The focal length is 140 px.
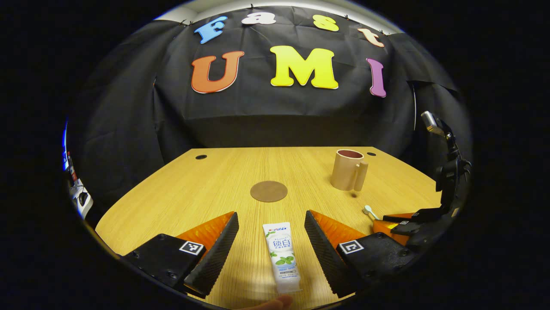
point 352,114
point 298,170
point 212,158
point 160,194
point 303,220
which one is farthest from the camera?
point 352,114

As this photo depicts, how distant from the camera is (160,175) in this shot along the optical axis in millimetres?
361

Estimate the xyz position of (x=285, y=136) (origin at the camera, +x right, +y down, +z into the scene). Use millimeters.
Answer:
(60, -126, 694)

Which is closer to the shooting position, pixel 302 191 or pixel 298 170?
pixel 302 191

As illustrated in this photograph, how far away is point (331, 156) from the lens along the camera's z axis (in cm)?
52.9

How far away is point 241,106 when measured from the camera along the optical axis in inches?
24.16

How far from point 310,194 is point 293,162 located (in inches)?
7.79

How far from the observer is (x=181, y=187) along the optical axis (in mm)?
309

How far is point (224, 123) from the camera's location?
63.9cm

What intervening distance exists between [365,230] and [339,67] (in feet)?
2.732

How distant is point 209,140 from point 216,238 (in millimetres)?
680

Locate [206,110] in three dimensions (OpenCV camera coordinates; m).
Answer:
(-0.344, -0.271, 0.595)

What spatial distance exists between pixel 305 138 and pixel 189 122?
625mm

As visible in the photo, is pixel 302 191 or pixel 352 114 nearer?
pixel 302 191

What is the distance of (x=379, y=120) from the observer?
2.200 ft

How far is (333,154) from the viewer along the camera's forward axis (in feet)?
1.829

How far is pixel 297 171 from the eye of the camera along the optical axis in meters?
0.414

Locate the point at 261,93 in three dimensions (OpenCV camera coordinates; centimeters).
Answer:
(-6.2, -35.7, 60.1)

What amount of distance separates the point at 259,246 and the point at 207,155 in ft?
1.651

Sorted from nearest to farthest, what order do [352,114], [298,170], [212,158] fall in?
[298,170], [212,158], [352,114]

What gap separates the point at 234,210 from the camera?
0.248m

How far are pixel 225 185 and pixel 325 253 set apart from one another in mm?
311
